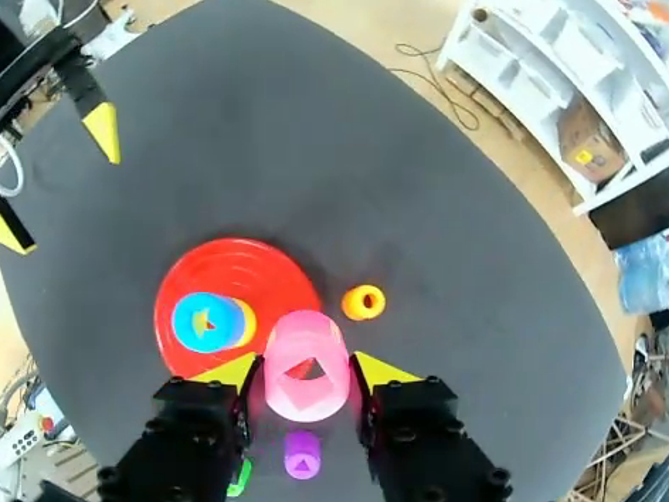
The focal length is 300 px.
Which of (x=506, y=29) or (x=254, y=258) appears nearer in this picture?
(x=254, y=258)

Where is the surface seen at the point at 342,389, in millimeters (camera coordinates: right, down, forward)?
(3, 46, 93)

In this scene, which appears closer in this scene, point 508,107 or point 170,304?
point 170,304

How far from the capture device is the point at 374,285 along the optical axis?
1.020ft

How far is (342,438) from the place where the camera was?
27.1cm

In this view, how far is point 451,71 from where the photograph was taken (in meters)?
1.23

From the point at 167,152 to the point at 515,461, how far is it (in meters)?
0.61

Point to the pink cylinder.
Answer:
(305, 369)

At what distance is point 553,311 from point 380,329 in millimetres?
253

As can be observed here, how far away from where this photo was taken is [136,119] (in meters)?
0.33

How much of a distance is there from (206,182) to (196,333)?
0.679ft

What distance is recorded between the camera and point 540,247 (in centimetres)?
34.1

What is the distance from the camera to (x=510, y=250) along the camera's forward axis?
33.5cm

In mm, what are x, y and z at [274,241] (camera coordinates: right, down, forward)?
(-63, -10, 311)

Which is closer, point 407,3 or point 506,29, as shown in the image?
point 506,29

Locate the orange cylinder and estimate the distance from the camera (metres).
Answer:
(363, 301), 0.265 metres

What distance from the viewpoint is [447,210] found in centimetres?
33.8

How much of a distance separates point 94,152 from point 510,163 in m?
1.51

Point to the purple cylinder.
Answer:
[302,455]

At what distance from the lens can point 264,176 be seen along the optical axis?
0.33m
